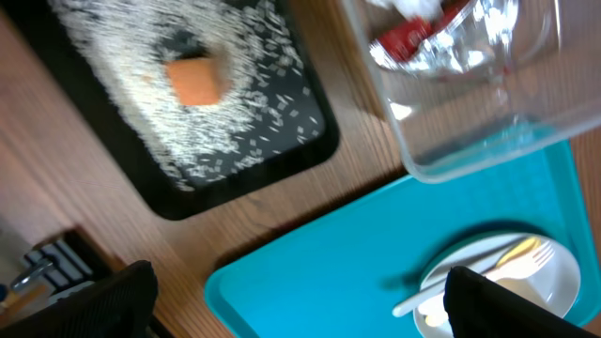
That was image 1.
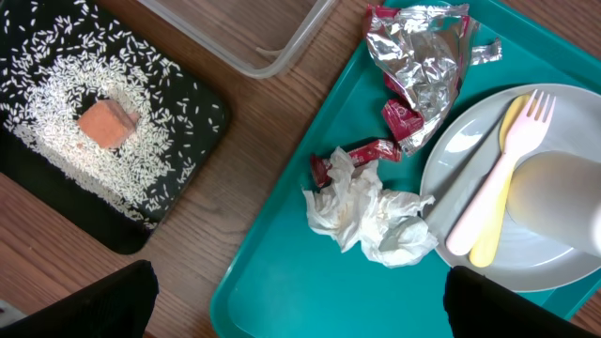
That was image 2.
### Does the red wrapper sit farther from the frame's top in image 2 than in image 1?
Yes

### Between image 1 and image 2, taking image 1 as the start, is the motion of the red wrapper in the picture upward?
No

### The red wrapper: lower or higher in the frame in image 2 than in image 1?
Lower

